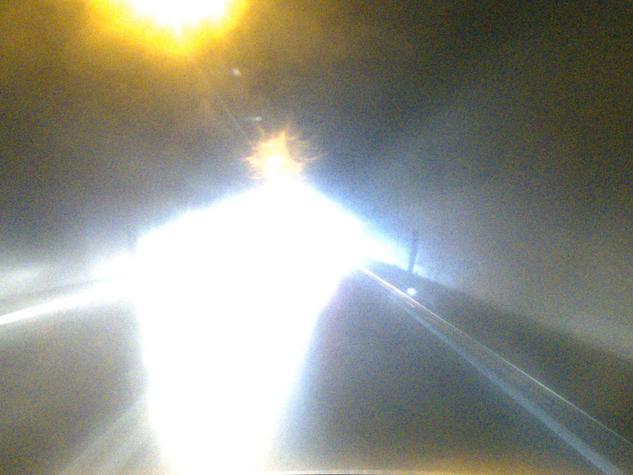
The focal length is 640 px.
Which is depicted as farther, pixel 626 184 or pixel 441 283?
pixel 441 283

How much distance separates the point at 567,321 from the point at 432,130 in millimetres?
10131

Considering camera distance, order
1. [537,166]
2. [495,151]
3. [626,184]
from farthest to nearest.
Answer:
[495,151]
[537,166]
[626,184]

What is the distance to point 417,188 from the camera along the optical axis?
22.9 metres

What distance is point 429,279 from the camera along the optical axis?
64.4 ft

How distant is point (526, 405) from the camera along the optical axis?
6079 mm

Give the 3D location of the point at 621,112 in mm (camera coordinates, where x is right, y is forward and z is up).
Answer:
(3691, 7637, 1446)

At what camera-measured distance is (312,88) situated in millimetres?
16337

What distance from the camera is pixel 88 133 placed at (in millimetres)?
17899

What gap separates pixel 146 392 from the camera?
6.21m

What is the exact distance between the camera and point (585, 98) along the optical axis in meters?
8.53

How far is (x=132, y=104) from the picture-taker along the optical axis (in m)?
17.0

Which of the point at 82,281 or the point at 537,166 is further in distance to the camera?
the point at 82,281

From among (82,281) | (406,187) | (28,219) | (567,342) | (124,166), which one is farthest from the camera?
(406,187)

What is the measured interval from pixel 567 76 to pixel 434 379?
4.60 meters

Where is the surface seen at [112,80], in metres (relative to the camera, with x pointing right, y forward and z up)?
(-4.76, 15.02, 3.50)

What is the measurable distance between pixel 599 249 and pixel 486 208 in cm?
604

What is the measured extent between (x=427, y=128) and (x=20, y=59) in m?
10.8

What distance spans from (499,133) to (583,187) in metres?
3.60

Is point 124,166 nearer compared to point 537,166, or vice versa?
point 537,166

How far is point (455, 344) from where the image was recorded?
915cm

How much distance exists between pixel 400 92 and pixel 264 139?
9.00m

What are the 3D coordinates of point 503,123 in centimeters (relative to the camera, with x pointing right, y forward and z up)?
(356, 1205, 206)
